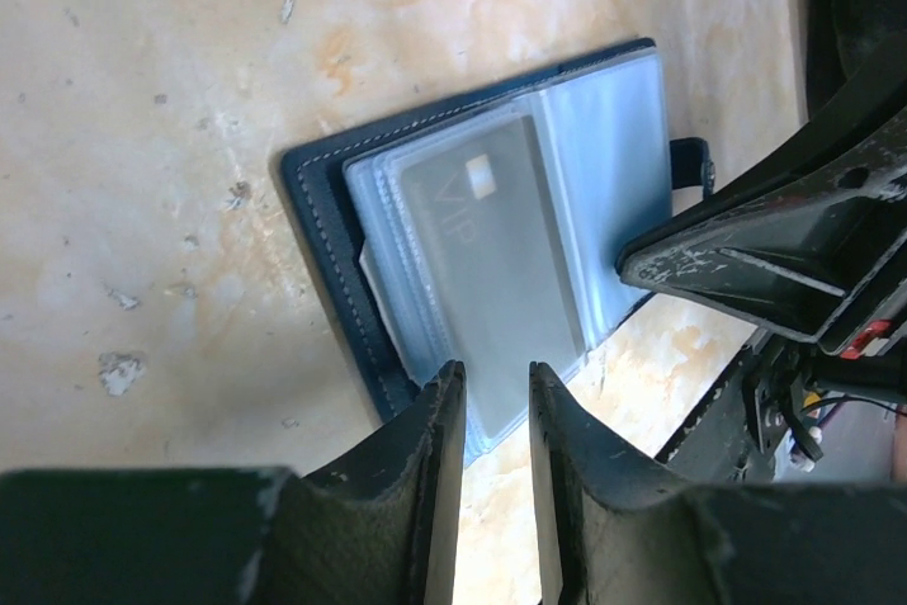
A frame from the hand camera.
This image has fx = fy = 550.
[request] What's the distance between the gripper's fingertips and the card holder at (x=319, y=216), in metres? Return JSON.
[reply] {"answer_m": 0.061}
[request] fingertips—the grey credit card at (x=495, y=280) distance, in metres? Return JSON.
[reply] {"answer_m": 0.030}
